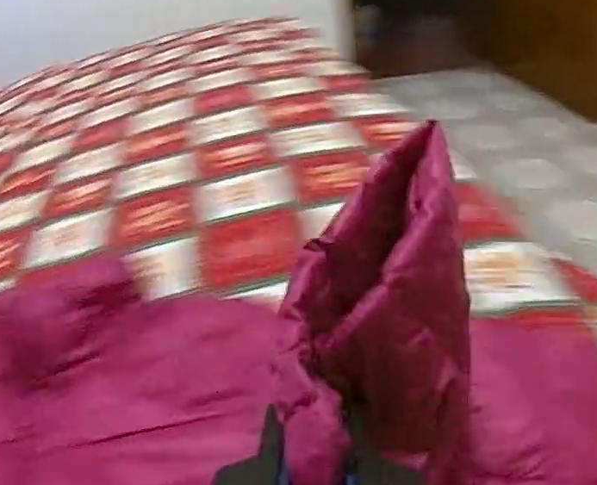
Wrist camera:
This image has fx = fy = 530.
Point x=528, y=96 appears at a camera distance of 1.981 m.
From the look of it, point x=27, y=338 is 0.300 m from the camera.
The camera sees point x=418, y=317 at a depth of 0.110 m.
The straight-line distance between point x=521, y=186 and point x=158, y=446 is 1.410 m.
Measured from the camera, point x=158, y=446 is 0.241 m away.
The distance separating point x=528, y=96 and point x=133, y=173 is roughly 1.897 m.
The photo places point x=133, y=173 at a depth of 0.540 m.
